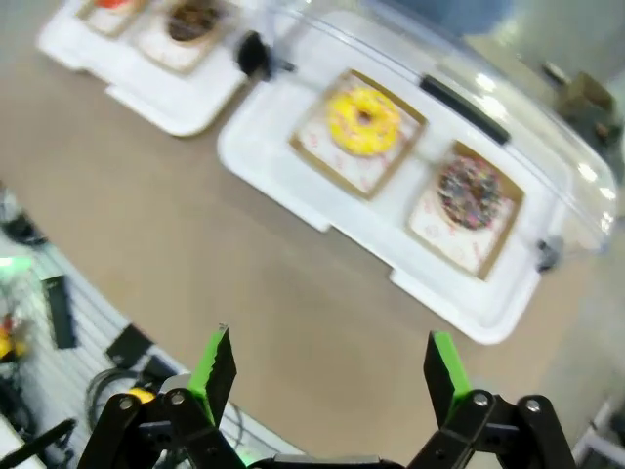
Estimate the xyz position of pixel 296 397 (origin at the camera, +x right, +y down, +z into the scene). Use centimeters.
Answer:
(-2.3, 20.3, 44.1)

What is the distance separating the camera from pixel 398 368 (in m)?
0.444

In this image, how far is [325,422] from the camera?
0.438 m

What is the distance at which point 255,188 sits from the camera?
1.506ft

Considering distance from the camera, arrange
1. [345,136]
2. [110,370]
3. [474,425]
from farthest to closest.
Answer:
1. [110,370]
2. [345,136]
3. [474,425]

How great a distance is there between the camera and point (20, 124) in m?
0.465

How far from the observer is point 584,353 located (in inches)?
37.64

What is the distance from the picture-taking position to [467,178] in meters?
0.417

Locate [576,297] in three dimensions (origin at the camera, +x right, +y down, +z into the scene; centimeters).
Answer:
(42.4, 8.6, 45.3)

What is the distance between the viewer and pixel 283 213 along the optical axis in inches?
18.01

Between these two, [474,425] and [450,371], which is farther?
[450,371]

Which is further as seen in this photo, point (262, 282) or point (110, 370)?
point (110, 370)

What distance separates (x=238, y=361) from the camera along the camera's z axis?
0.444m

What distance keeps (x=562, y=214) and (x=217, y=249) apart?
0.504 meters

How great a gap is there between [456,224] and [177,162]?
385 mm

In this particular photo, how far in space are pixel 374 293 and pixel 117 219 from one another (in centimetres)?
37.6

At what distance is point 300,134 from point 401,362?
1.086 ft
